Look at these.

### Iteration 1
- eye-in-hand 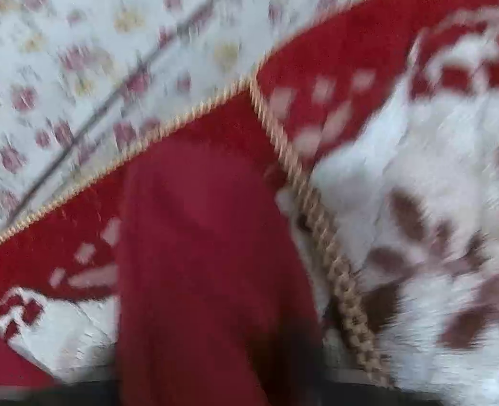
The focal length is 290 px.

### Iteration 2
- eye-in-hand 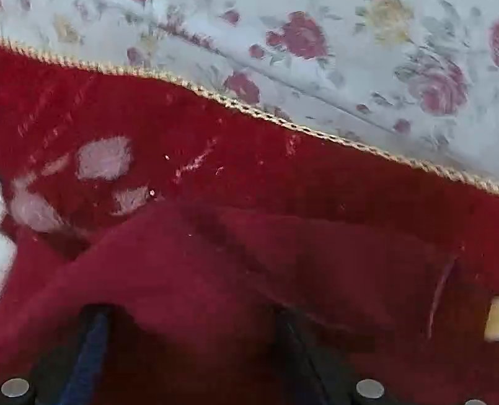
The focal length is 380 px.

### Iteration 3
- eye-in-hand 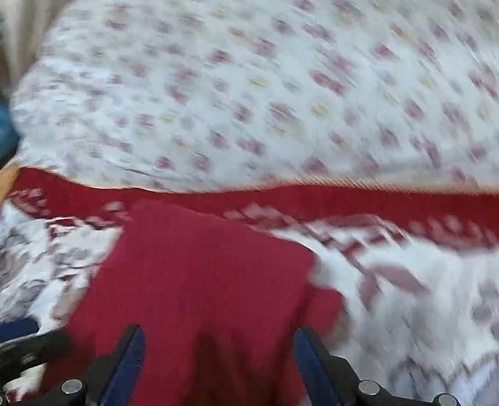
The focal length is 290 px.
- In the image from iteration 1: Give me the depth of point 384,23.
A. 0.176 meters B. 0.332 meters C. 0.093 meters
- A. 0.176 meters
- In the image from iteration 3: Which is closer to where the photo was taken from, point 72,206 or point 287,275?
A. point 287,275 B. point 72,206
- A. point 287,275
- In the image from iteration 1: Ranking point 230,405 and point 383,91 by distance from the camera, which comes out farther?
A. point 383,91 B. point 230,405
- A. point 383,91
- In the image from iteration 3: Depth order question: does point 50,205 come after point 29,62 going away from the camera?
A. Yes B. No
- B. No
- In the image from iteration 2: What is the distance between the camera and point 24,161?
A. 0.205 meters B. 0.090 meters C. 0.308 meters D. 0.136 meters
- A. 0.205 meters
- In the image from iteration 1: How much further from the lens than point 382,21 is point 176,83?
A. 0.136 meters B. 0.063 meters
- B. 0.063 meters
